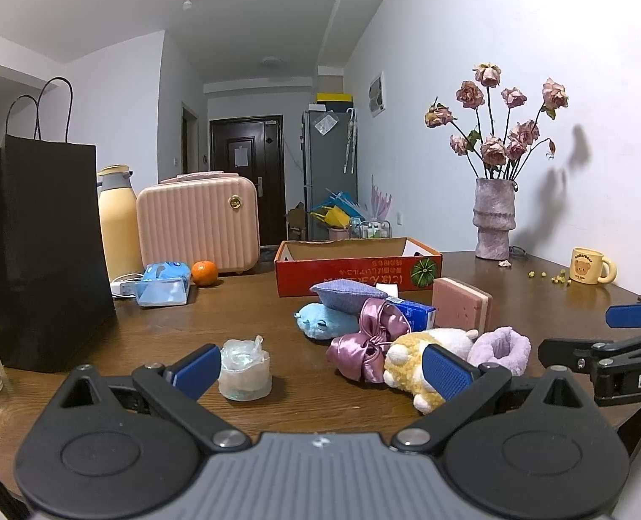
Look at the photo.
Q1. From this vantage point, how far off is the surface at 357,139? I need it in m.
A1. 3.22 meters.

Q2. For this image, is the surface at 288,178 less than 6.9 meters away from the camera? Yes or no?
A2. Yes.

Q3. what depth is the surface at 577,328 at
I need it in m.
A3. 0.39 meters.

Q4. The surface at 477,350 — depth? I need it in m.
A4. 0.27 meters.

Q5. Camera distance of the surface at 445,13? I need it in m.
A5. 1.14 meters.

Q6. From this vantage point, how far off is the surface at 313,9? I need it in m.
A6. 2.30 meters.

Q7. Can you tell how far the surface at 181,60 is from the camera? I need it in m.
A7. 2.94 meters.

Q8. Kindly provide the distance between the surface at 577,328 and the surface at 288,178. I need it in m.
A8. 4.87 meters.

